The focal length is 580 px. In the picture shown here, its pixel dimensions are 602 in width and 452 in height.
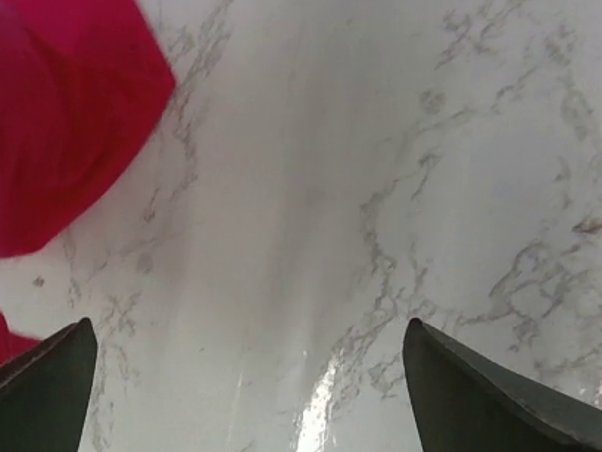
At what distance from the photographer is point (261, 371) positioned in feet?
1.042

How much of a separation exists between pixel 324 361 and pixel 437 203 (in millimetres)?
100

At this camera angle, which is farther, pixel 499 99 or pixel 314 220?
pixel 314 220

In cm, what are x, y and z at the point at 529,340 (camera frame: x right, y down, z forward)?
(10.5, 5.3, 27.0)

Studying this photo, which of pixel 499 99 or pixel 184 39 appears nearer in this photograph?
pixel 499 99

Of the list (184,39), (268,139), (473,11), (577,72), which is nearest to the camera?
(577,72)

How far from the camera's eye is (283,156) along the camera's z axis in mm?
330

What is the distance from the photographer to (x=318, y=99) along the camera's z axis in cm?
32.6

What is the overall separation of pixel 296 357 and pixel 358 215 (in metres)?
0.083

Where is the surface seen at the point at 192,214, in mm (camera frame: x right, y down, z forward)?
(-67, -7, 348)

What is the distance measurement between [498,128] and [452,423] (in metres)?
0.203

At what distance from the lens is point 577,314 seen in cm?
26.4

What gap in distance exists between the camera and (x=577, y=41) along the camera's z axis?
11.04 inches

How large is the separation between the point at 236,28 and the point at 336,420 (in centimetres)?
23.6

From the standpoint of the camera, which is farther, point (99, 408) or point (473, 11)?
point (99, 408)

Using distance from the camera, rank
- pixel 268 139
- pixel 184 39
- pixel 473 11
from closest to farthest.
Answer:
pixel 473 11
pixel 268 139
pixel 184 39

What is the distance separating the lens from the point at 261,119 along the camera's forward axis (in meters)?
0.339

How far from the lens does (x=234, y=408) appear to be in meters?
0.320

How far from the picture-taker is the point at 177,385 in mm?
337

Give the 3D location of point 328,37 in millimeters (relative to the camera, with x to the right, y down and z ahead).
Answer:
(15, -105, 329)

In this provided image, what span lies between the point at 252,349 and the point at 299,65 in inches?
6.44

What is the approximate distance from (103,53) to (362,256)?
226mm

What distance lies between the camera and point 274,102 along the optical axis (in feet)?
1.105
